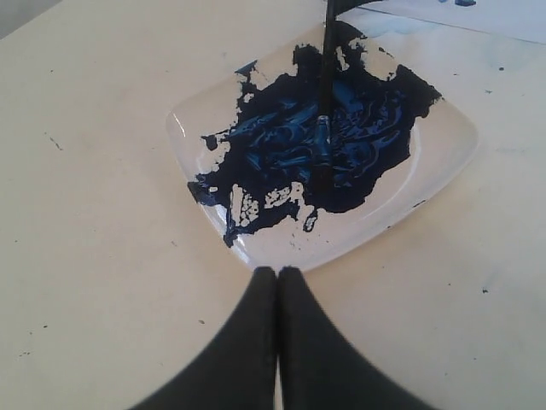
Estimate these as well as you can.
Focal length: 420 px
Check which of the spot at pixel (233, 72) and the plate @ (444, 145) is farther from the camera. The spot at pixel (233, 72)
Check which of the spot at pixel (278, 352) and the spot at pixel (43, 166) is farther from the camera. The spot at pixel (43, 166)
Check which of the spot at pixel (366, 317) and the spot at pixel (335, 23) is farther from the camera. The spot at pixel (335, 23)
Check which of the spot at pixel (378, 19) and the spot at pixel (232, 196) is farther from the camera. The spot at pixel (378, 19)
